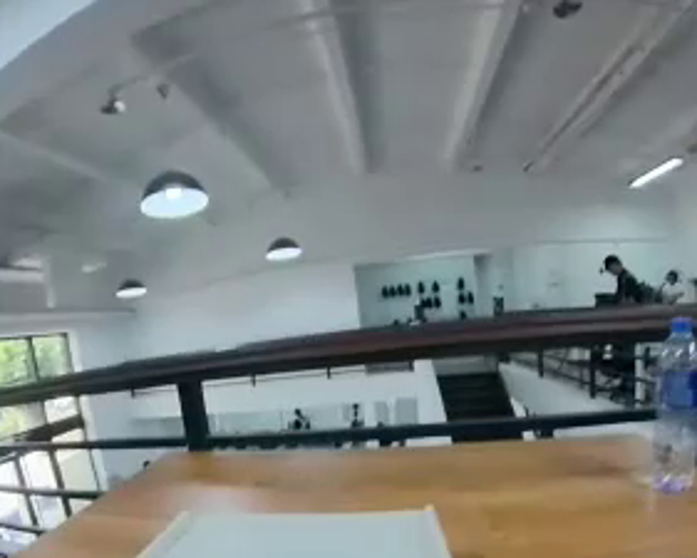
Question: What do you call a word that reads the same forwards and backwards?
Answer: A word that reads the same in both directions is called a palindrome.

Question: Quick one: depth of pixel column 584, row 221? A rough figure will do.
Answer: ~5.9 m

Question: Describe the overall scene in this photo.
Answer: The photo looks out from a wooden tabletop across a dark railing into a bright, open indoor space with white walls. Dome-shaped lamps hang from a pale ceiling with beams, and large windows let in daylight on the left. A clear bottle stands on the right, and people can be seen in the background.

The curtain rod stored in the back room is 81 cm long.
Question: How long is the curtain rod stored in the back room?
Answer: The curtain rod is 81 cm long.

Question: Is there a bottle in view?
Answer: Yes, a clear bottle stands at the right side of the photo.

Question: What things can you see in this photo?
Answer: There is a wooden tabletop, a flat white object, a plastic bottle with a blue cap, a dark railing, hanging lamps, windows, stairs and some people.

